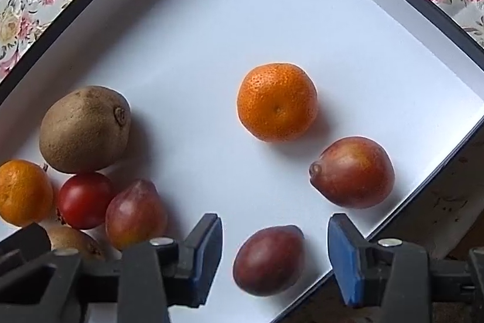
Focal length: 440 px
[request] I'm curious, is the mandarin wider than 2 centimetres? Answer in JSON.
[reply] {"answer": true}
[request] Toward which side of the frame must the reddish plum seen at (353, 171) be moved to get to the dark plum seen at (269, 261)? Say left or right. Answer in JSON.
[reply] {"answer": "left"}
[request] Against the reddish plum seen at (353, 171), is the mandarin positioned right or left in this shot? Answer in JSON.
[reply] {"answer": "left"}
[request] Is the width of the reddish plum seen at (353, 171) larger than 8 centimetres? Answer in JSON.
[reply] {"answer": false}
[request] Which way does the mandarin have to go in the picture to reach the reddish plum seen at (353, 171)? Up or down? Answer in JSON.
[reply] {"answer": "down"}
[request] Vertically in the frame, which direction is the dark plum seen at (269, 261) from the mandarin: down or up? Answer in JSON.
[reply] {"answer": "down"}
